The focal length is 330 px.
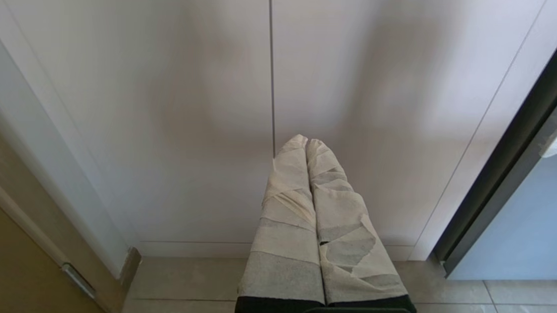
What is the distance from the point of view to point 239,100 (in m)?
0.689

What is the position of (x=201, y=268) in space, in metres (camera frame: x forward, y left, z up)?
(1.105, 0.263, -0.381)

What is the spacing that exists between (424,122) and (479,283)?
0.690m

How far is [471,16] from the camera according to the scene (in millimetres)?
581

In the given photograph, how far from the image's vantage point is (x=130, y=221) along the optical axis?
96.6 centimetres

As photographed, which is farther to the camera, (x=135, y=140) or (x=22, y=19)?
(x=135, y=140)

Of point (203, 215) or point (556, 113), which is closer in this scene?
point (556, 113)

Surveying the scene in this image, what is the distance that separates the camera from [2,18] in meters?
0.554

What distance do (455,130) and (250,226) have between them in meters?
0.604

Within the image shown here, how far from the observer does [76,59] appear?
0.614 m

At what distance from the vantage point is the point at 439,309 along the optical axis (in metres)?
1.012

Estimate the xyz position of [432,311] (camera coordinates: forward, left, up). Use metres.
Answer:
(1.008, -0.477, -0.484)

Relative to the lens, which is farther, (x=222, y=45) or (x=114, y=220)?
(x=114, y=220)

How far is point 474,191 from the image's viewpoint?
91.8cm

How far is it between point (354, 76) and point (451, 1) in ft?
0.653

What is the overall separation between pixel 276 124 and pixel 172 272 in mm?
680

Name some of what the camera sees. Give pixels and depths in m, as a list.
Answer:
- pale cabinet doors (181, 109): 0.701 m

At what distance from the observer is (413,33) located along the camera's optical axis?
599 mm
